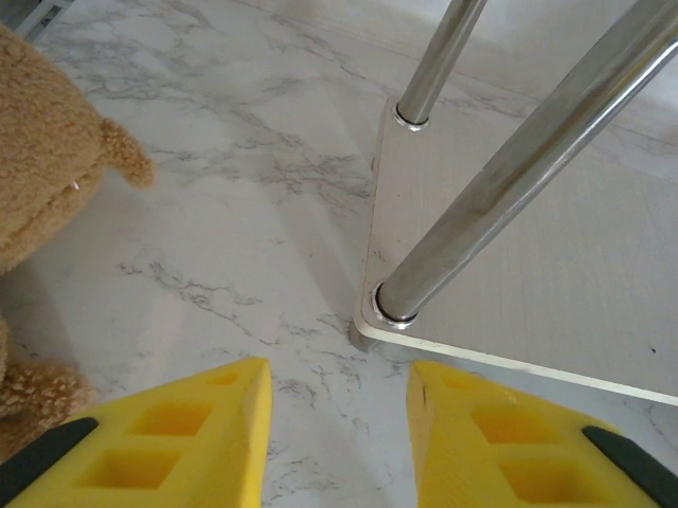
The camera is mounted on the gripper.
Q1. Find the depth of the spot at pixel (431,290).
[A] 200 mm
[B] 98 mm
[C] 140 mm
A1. A

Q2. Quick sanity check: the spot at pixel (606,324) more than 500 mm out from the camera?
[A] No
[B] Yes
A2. A

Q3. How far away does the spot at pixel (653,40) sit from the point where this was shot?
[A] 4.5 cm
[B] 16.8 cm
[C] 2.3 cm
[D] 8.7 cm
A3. D

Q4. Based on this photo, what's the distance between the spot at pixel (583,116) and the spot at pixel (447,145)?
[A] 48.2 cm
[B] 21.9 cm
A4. B

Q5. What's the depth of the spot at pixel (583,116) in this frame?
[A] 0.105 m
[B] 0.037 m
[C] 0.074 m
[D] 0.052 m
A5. A

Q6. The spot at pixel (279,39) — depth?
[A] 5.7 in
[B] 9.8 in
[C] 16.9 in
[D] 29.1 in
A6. C

